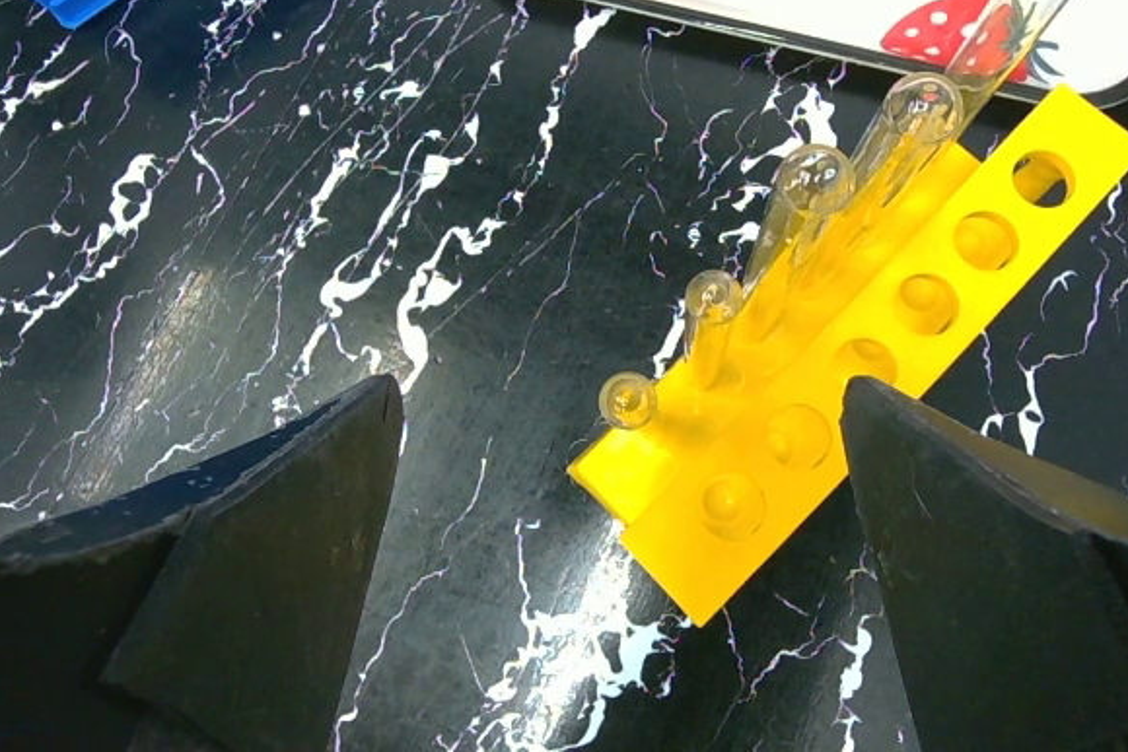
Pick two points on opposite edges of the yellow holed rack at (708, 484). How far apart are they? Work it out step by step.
True span ≈ 22.2 cm
Edges: (631, 551), (1082, 100)
Span in the image = sqrt((1082 - 631)^2 + (551 - 100)^2) = 638 px
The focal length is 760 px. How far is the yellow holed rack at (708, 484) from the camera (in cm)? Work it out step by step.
Distance = focal length * true span / span in the image = 760 * 22.2 / 638 = 26.4 cm
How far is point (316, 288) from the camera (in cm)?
37.3
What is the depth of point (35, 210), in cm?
39.2
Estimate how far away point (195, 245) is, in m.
0.382
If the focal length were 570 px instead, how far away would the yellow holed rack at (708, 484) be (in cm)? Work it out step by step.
Distance = focal length * true span / span in the image = 570 * 22.2 / 638 = 19.8 cm
